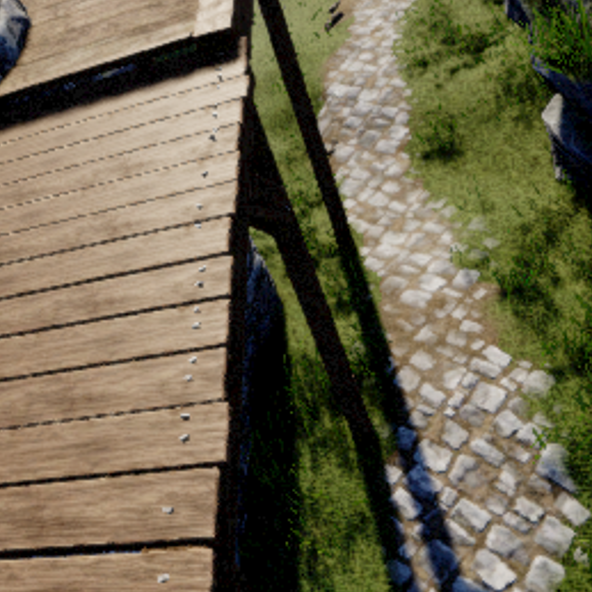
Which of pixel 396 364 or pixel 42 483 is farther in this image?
pixel 396 364

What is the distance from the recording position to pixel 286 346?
35.9 feet

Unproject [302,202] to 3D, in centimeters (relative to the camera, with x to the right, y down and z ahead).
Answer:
(5, -178, 1377)

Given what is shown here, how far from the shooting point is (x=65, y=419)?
136 inches

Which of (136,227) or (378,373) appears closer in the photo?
(136,227)

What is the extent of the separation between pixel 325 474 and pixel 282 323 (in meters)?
2.51

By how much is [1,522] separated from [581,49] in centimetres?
875

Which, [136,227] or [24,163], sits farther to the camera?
[24,163]

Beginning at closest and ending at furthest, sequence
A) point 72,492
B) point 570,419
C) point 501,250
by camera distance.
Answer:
1. point 72,492
2. point 570,419
3. point 501,250

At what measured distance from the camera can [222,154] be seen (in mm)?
4598

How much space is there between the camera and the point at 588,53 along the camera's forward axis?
8.97 meters

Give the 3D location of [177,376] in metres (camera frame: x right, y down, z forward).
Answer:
(-0.58, 0.37, 3.45)

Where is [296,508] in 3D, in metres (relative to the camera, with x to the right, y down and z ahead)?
(-0.09, 2.54, 9.41)

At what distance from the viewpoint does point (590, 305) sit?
32.4 feet

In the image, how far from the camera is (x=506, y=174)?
1205cm

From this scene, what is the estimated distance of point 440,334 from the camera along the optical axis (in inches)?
405

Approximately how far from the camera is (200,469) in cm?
309

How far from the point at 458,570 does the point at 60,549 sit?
6367 millimetres

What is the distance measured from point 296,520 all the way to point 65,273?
5991mm

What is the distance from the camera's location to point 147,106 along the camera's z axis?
5.29 meters

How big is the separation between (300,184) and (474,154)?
302 cm

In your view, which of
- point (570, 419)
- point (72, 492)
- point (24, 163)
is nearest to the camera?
point (72, 492)

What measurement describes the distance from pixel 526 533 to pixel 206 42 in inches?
242
